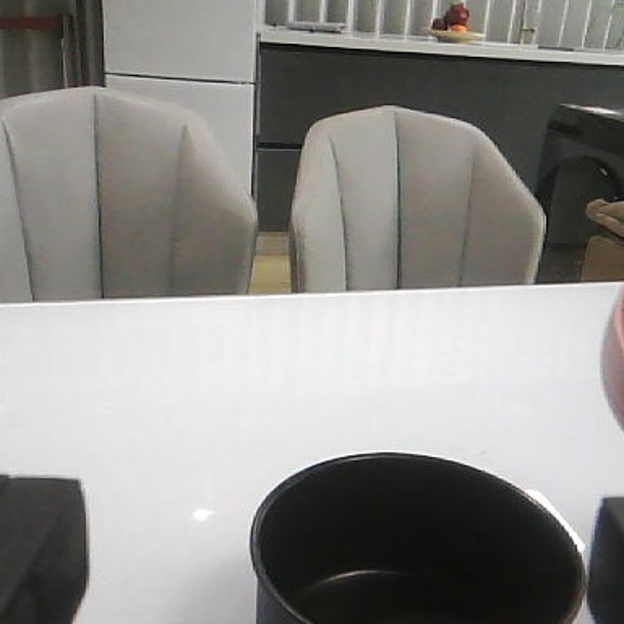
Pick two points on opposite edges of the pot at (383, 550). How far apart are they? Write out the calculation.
Physical span ~ 14.9 cm
Edges: (256, 615), (574, 615)
Apparent span = 574 - 256 = 318 px
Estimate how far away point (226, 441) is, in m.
0.648
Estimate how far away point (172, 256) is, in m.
1.356
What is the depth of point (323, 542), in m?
0.484
